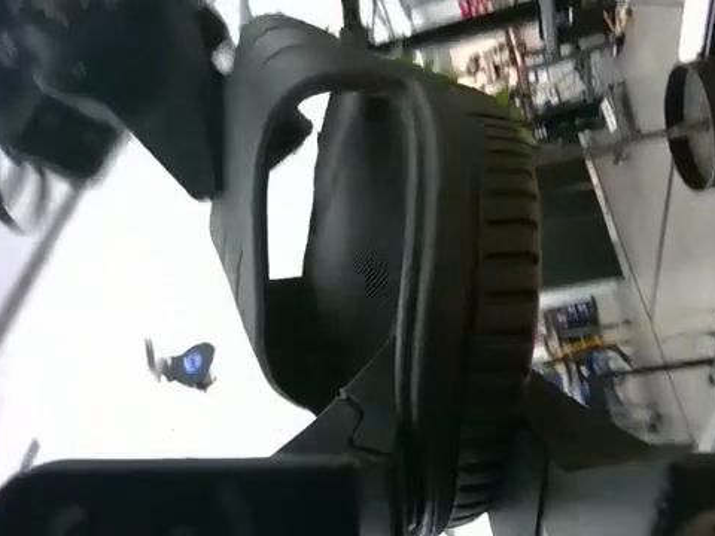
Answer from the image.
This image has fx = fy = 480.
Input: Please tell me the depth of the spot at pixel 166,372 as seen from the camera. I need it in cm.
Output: 273.3
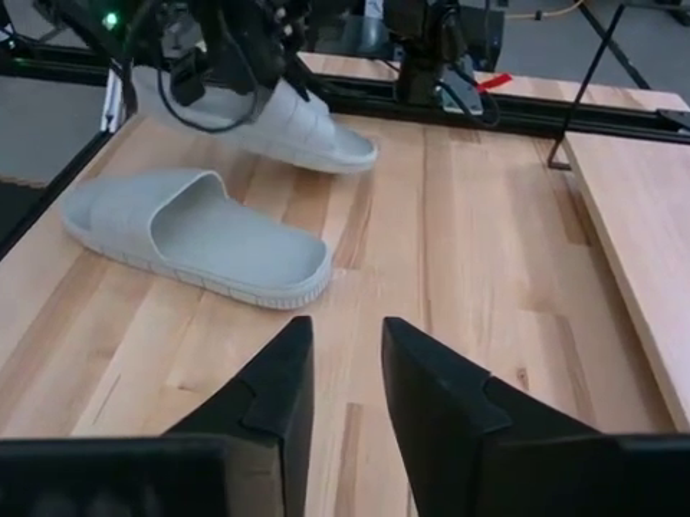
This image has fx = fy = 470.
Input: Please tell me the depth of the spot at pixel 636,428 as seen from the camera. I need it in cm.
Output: 34.0
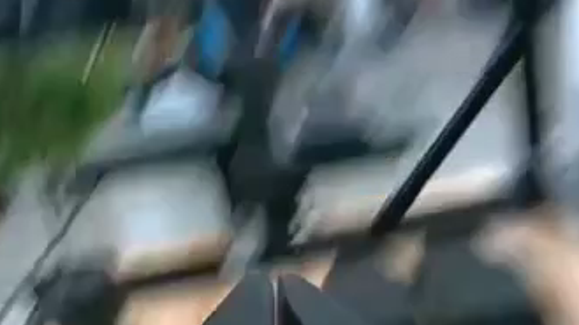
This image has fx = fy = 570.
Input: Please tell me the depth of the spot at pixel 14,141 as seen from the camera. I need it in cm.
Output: 55.0
